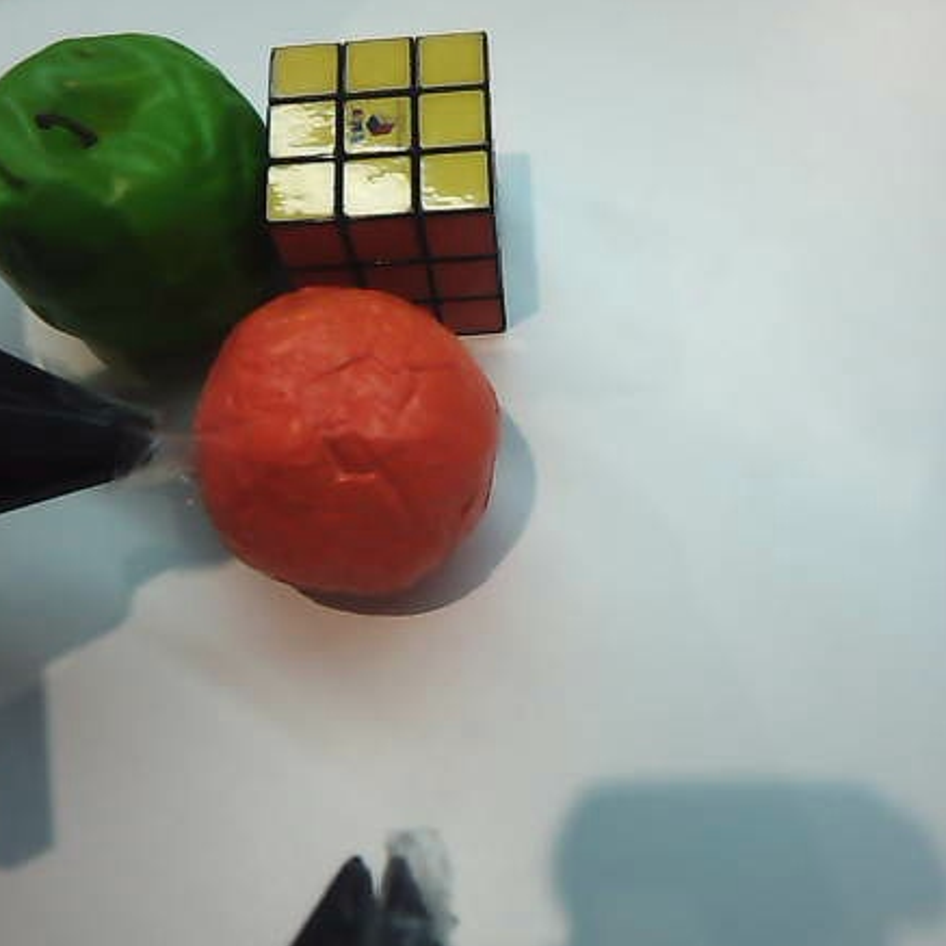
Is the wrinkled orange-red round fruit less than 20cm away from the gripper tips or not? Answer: yes
